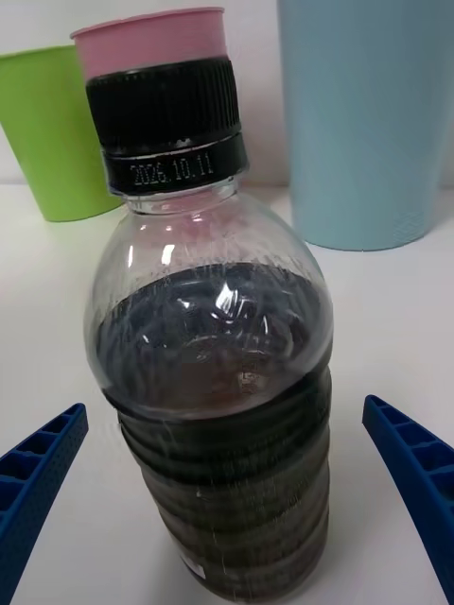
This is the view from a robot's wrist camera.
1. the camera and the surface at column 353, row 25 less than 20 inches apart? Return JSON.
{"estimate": true}
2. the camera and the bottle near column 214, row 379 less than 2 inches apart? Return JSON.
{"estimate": false}
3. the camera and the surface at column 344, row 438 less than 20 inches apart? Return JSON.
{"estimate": true}
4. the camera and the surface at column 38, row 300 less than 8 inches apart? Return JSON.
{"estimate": false}
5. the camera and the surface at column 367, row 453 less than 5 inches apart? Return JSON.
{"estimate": false}
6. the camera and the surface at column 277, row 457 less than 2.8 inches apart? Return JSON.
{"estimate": false}
